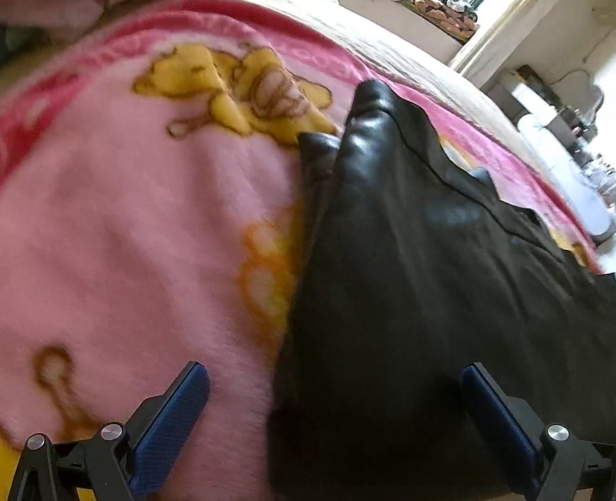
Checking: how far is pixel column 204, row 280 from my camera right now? Estimated at 13.5 centimeters.
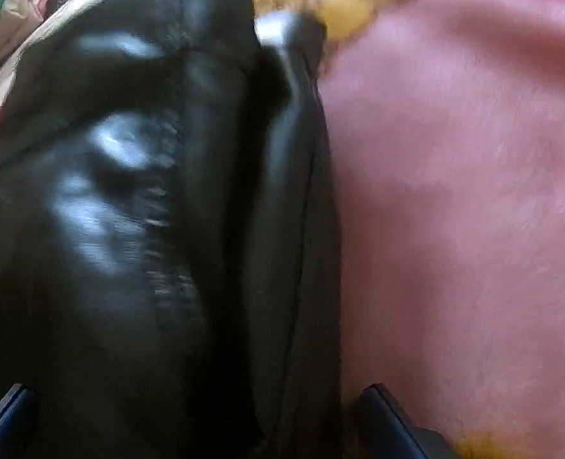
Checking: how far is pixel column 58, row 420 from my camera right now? Estimated at 9.3 centimeters.
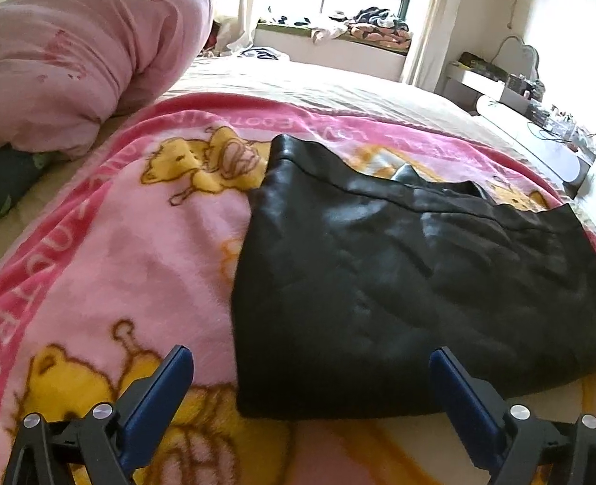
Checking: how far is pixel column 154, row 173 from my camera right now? Estimated at 34.8 centimeters.
